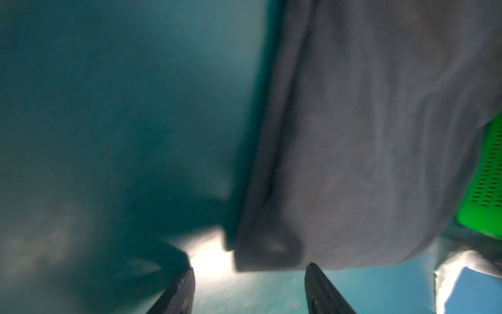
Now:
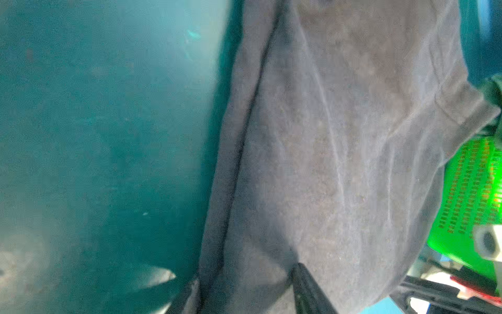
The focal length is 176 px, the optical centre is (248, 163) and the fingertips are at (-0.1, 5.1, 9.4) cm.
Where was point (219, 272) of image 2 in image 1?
[268, 199]
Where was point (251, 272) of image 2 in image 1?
[299, 196]
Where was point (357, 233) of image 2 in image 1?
[391, 186]
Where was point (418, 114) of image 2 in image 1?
[458, 69]
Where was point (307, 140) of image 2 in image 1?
[353, 83]
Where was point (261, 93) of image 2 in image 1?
[312, 34]
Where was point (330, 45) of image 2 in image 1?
out of view
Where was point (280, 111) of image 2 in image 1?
[329, 51]
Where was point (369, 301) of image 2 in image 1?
[399, 256]
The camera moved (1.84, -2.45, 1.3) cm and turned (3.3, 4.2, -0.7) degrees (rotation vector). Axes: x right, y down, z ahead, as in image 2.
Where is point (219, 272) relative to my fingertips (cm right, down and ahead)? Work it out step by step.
In image 1: (268, 199)
Lens distortion: small
Without the rotation = (268, 199) rotated by (-3.3, -4.2, 0.7) degrees = (255, 210)
Shift in y = 210 - 272 = -62 px
Pixels from centre = 210 - 163 = 47 px
Depth = (focal length * move down - pixels from centre * move ahead) / shift = (176 * (-2.45) - 47 * 1.3) / (-62) = (-431.2 - 61.1) / (-62) = -492.3 / (-62) = 7.9 cm
Right of the camera: about -1.3 cm
Down from the camera: about 4.6 cm
From the fingertips = (right, down, depth) - fingertips = (-1.3, 4.6, 7.9) - (-0.1, 5.1, 9.4) = (-1.2, -0.5, -1.5) cm
Would closing now pinch that exact spot? maybe
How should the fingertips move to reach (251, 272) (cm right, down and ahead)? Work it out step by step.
In image 1: (299, 196)
Lens distortion: small, but non-square pixels can throw off triangulation
Estimated depth: about 8.2 cm
Right of the camera: about 0.1 cm
Down from the camera: about 4.7 cm
From the fingertips = (right, down, depth) - fingertips = (0.1, 4.7, 8.2) - (-0.1, 5.1, 9.4) = (0.2, -0.4, -1.2) cm
Would closing now pinch that exact spot? yes
